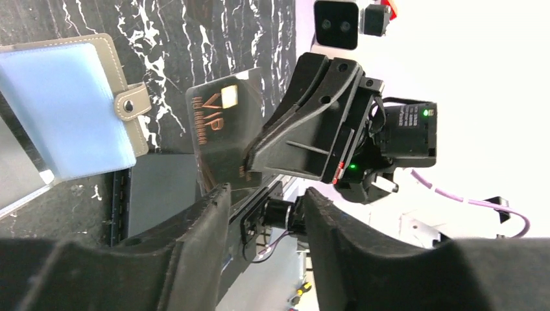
Say the depth of the surface at [303, 45].
A) 62.9 in B) 13.4 in C) 29.0 in D) 6.2 in
C)
Distance, the surface at [413, 79] to the surface at [497, 54]?
A) 6.3 in B) 13.9 in
A)
If I'm looking through this camera, how far away is the surface at [497, 54]?
A) 22.8 in B) 32.4 in
A)
I want the depth gap: how far behind the surface at [30, 195] is the surface at [194, 32]?
A) 10.8 in B) 6.5 in
B)
Quick one: the surface at [346, 17] nearer the lens than the surface at [490, 223]?
A) Yes B) No
A)
I'd like the distance from the camera to the surface at [413, 79].
A) 26.2 in B) 72.8 in C) 15.7 in D) 43.7 in
A)
